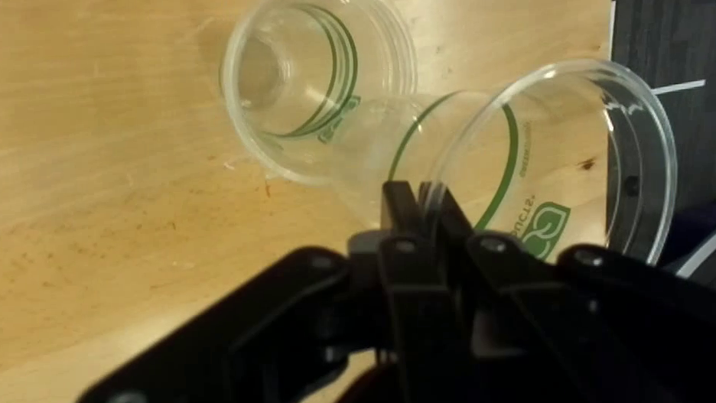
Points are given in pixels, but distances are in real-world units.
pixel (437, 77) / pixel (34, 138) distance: 28 cm.
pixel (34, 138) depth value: 31 cm.
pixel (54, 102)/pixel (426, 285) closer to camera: Pixel (426, 285).
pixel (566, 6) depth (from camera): 46 cm.
